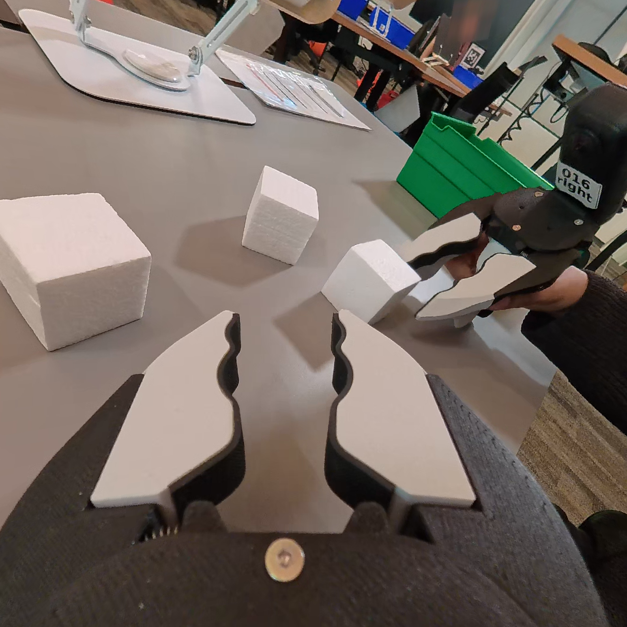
Report the depth value at pixel (502, 129). Roughly 4784mm.
Estimate the distance between the camera and pixel (65, 455). Around 64mm.
dist pixel (65, 455) to pixel (262, 129)? 477mm
Along the viewing direction, how far away is pixel (31, 97)? Looks like 267mm.
Does pixel (31, 332) or pixel (465, 177) sit farther from the camera? Pixel (465, 177) is further away.
Judging by depth only, is pixel (571, 64) nearer to the viewer than pixel (262, 129)? No.
